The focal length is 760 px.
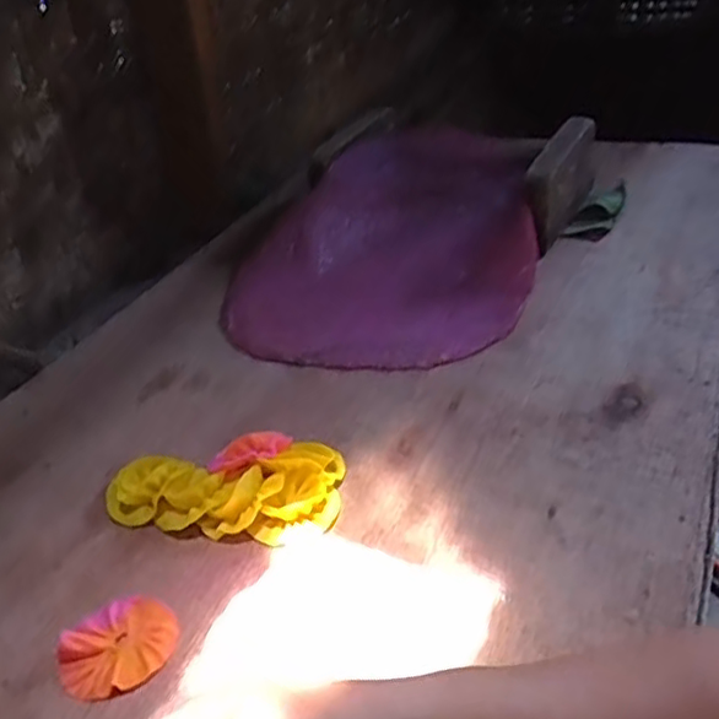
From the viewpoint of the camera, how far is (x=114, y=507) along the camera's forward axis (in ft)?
1.94

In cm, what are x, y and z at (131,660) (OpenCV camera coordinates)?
(-14.4, 19.0, 47.8)

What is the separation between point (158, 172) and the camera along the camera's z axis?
1.10m

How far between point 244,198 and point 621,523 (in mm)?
872

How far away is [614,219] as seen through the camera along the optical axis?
35.41 inches

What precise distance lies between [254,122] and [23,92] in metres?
0.64

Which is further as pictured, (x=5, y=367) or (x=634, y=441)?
(x=5, y=367)

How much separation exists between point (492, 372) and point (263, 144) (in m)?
1.00

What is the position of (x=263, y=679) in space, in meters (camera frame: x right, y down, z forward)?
(-0.059, 0.196, 0.464)

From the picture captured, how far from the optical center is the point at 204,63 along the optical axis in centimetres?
107.8

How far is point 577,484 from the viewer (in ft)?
1.87

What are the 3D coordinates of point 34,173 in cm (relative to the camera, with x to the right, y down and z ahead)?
(-40.6, -23.3, 94.6)

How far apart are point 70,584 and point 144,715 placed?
0.445 feet

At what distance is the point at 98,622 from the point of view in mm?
499

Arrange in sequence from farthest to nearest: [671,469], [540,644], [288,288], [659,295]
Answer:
[288,288] > [659,295] > [671,469] > [540,644]

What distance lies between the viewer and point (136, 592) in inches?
20.80

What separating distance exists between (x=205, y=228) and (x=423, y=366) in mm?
585

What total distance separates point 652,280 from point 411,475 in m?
0.36

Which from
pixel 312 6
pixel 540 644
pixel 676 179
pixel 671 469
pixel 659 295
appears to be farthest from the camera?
pixel 312 6

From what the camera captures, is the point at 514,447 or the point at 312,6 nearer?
the point at 514,447

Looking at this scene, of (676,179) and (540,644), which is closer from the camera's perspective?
(540,644)

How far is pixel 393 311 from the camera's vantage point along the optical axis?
0.78m

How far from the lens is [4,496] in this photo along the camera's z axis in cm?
62.3
